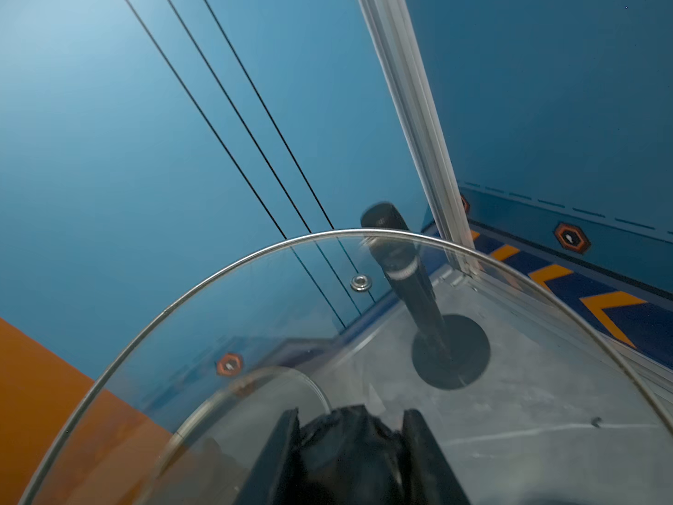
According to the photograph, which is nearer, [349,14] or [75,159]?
[75,159]

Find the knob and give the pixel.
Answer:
(345, 435)

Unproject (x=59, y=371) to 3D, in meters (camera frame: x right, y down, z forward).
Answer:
(-0.365, 0.147, 0.432)

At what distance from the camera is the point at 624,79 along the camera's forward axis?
24.2cm

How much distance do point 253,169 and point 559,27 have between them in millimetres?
369

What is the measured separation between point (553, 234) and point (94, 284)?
23.87 inches

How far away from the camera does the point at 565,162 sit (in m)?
0.330

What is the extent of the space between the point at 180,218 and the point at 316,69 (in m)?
0.266

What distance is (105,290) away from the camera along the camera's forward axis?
0.423 metres

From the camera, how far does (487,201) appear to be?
0.487 metres

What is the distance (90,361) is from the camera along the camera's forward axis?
1.456 feet

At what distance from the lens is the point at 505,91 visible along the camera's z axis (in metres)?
0.345

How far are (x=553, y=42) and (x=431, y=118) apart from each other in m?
0.206

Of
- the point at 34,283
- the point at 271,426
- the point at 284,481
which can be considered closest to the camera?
the point at 284,481

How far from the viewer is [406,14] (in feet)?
1.327

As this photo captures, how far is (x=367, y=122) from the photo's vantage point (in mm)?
483

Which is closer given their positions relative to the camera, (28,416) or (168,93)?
(168,93)

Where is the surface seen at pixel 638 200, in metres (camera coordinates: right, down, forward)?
(0.295, -0.047, 0.287)
